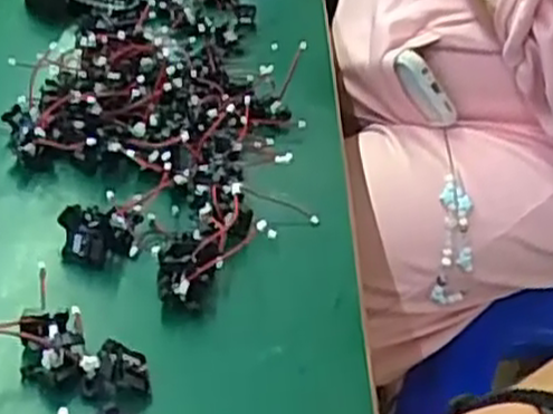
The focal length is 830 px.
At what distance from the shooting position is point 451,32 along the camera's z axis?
2.419 ft

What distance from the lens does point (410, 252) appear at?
2.386ft

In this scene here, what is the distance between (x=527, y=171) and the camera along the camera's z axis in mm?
729

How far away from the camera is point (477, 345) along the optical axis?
847mm

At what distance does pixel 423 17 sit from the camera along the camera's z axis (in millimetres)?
742

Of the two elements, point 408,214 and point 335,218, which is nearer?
point 335,218

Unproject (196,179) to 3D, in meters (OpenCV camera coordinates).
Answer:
(-0.051, -0.018, 0.523)

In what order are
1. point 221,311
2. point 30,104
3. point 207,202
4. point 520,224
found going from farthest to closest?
point 520,224 → point 30,104 → point 207,202 → point 221,311

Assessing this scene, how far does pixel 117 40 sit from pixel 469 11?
12.64 inches

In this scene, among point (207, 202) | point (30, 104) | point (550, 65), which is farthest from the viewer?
point (550, 65)

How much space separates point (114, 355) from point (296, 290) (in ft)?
0.398

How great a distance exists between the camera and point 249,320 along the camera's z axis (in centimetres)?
44.7

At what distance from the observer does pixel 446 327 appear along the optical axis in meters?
0.806

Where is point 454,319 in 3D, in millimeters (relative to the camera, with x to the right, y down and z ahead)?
(167, 106, 807)

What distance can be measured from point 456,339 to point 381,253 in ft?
0.507

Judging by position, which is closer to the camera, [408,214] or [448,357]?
[408,214]

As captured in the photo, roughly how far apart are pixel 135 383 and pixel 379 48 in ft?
1.501

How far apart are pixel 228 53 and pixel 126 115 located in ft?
0.556

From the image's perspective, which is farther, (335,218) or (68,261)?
(335,218)

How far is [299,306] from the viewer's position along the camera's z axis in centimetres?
46.4

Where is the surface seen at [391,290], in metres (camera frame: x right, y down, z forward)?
(0.098, 0.072, 0.729)

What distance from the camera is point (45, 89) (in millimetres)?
582

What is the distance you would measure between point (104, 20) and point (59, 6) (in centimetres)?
18.2
